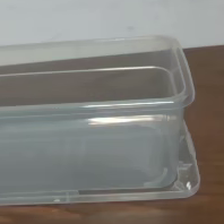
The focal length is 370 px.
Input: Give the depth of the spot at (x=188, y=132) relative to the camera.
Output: ~41.3 cm
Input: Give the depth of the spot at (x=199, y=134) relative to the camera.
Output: ~41.2 cm
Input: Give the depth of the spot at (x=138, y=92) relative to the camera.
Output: ~37.2 cm
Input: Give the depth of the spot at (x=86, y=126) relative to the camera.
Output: ~29.2 cm
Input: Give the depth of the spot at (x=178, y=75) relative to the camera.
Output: ~31.3 cm
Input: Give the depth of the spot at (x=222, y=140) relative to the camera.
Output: ~39.8 cm
